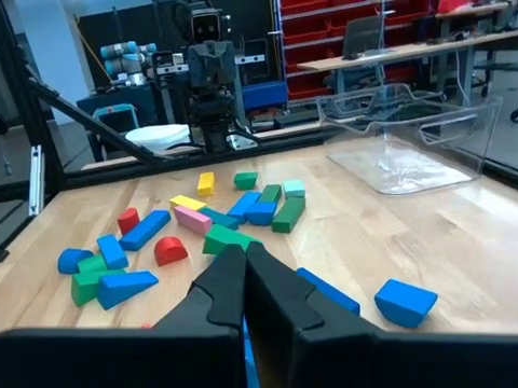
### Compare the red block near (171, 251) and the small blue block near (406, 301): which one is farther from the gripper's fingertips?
the red block

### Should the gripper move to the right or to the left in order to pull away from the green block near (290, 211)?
left

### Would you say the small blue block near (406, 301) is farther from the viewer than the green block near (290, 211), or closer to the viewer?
closer

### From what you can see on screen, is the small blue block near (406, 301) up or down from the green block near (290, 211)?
down

